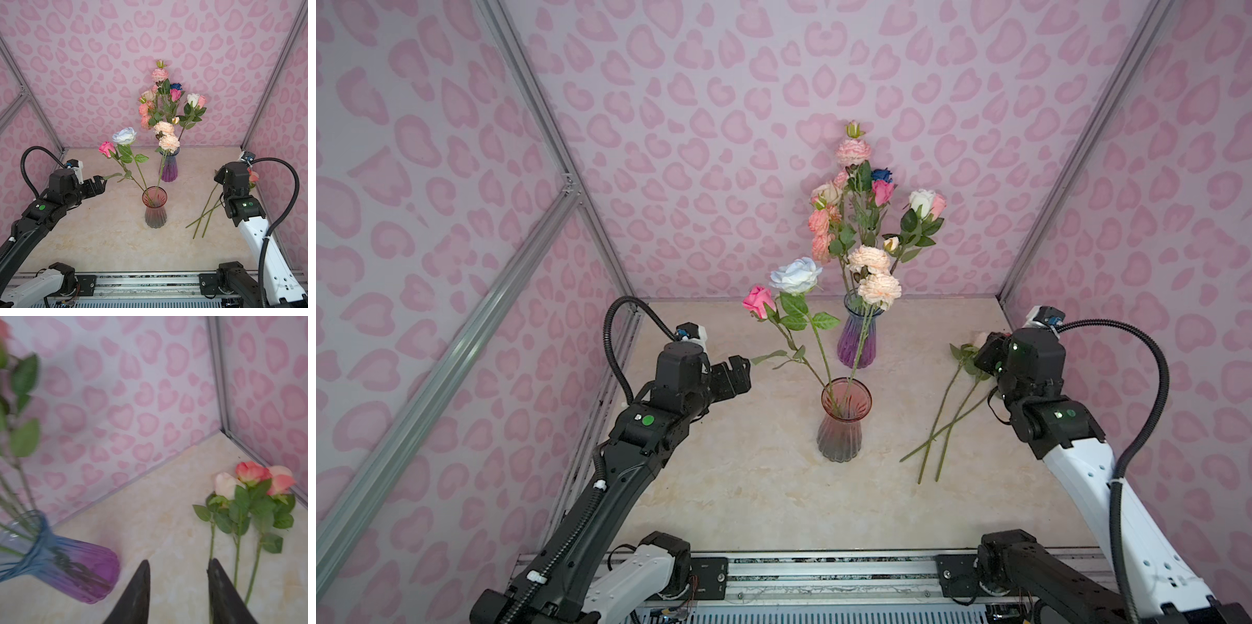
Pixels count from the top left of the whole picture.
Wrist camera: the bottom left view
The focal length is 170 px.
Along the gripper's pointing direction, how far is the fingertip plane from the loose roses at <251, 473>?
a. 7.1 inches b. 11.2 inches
b. 11.2 inches
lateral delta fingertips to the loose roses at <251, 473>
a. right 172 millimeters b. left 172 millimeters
a. right 172 millimeters
